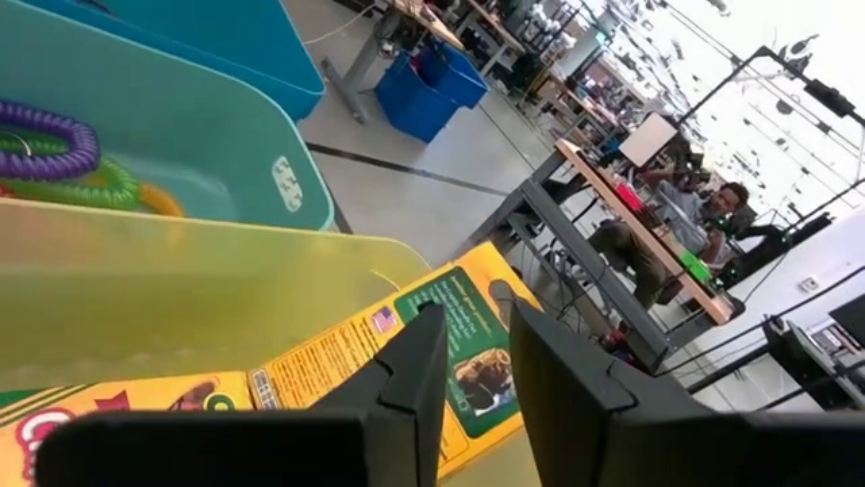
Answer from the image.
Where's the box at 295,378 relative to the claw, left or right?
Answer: I'm going with left.
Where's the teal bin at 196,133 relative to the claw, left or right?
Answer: I'm going with left.
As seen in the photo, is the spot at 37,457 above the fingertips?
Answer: No.
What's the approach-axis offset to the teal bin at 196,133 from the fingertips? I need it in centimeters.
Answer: The teal bin at 196,133 is 13.4cm ahead.
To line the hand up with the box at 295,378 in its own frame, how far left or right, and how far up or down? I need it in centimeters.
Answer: Go 6.5cm left and 5.3cm down.
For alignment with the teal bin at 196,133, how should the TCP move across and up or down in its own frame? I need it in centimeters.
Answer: Shift 13.4cm left and 3.1cm up.
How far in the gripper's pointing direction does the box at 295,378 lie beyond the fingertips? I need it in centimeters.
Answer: Roughly 4.5cm.
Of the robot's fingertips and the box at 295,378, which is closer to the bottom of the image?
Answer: The box at 295,378 is nearer the bottom of the image than the robot's fingertips.
